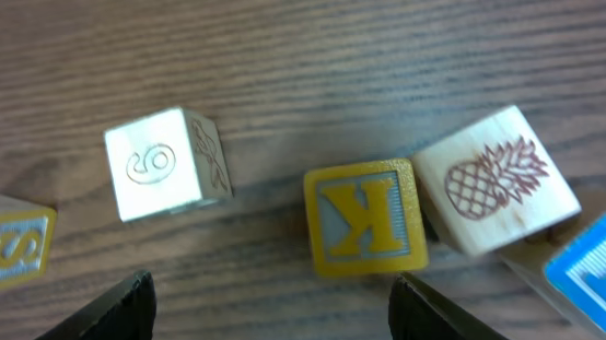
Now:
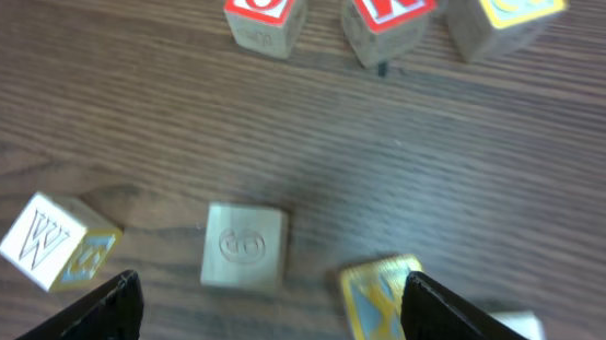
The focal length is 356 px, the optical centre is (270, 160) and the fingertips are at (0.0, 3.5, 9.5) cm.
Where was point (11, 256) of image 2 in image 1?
out of view
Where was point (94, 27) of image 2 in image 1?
out of view
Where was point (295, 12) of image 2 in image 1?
out of view
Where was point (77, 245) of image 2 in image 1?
out of view
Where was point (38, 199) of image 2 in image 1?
out of view
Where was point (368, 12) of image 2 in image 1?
out of view
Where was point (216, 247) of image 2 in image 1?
[124, 176]
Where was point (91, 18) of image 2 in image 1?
out of view
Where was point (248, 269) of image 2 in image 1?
[164, 185]
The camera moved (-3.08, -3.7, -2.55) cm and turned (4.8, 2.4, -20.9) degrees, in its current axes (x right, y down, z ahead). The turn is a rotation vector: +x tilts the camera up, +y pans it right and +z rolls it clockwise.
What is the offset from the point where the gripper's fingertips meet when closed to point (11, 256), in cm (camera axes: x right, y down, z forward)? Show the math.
In image 1: out of view, so can't triangulate
Depth: about 14.7 cm
Right of the camera = (x - centre x) * depth / focal length = (11 - 270) * 14.7 / 356 = -10.7 cm
Down from the camera = (y - centre y) * depth / focal length = (256 - 160) * 14.7 / 356 = 4.0 cm
From the fingertips = (right, down, depth) - fingertips = (-10.7, 4.0, 14.7) - (0.0, 3.5, 9.5) = (-10.7, 0.5, 5.2) cm
Between the fingers? no
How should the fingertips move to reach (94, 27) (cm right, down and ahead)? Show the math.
In image 1: out of view, so can't triangulate
Depth: about 20.5 cm
Right of the camera = (x - centre x) * depth / focal length = (94 - 270) * 20.5 / 356 = -10.1 cm
Down from the camera = (y - centre y) * depth / focal length = (27 - 160) * 20.5 / 356 = -7.7 cm
From the fingertips = (right, down, depth) - fingertips = (-10.1, -7.7, 20.5) - (0.0, 3.5, 9.5) = (-10.1, -11.2, 11.0) cm
Between the fingers? no
